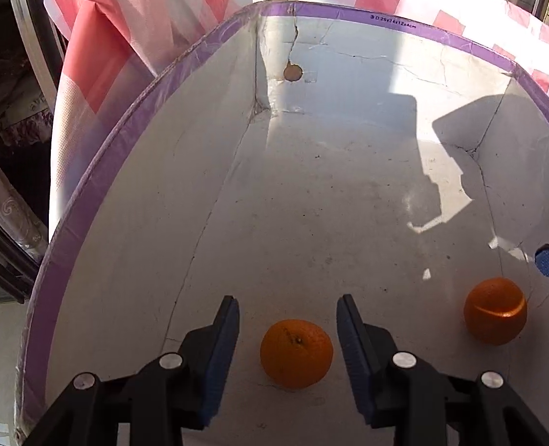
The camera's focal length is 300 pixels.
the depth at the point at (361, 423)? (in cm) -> About 14 centimeters
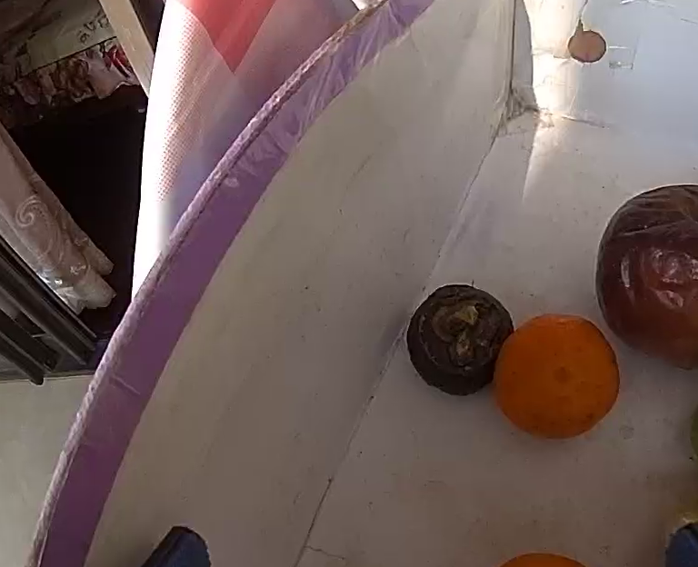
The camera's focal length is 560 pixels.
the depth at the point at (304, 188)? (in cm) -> About 14 centimeters
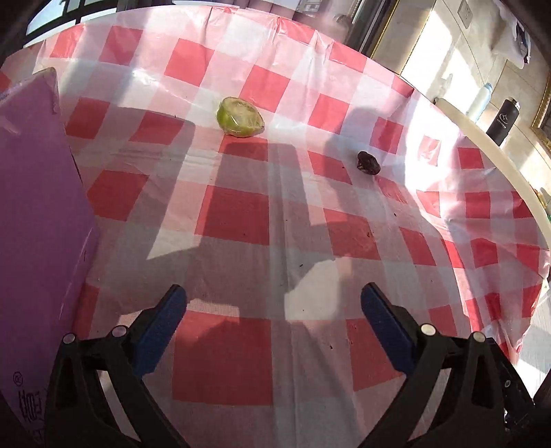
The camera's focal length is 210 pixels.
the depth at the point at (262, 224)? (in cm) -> About 17 centimeters
